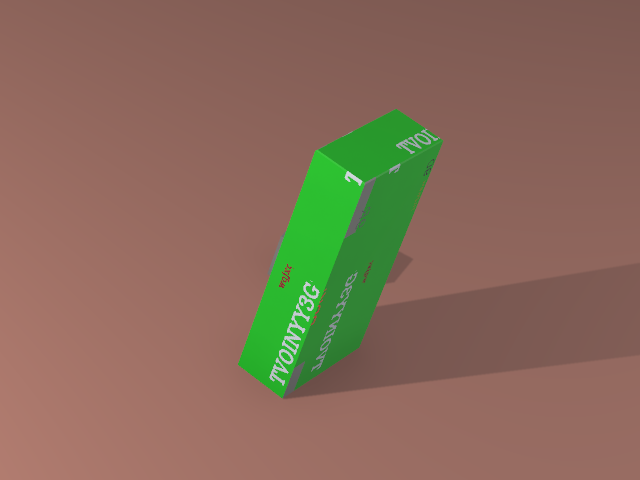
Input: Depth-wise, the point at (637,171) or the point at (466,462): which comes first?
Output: point at (466,462)
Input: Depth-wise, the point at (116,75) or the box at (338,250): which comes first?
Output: box at (338,250)
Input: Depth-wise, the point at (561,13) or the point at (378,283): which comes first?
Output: point at (378,283)
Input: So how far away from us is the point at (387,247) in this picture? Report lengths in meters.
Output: 1.30
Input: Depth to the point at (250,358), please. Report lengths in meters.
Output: 1.30
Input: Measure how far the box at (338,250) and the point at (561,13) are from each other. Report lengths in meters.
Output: 0.69
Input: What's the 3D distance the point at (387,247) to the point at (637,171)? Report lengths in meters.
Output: 0.44
